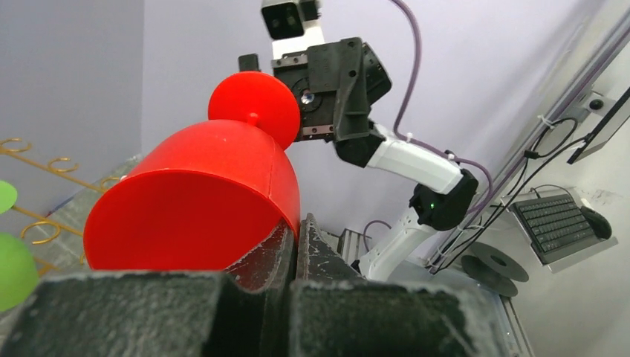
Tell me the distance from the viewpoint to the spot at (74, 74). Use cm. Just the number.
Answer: 69
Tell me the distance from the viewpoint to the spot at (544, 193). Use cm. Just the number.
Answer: 86
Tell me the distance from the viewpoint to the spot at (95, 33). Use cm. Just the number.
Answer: 70
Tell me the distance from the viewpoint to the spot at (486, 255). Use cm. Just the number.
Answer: 110
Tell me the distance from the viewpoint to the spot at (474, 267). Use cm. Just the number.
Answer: 108
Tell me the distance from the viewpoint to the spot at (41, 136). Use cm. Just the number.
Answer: 68
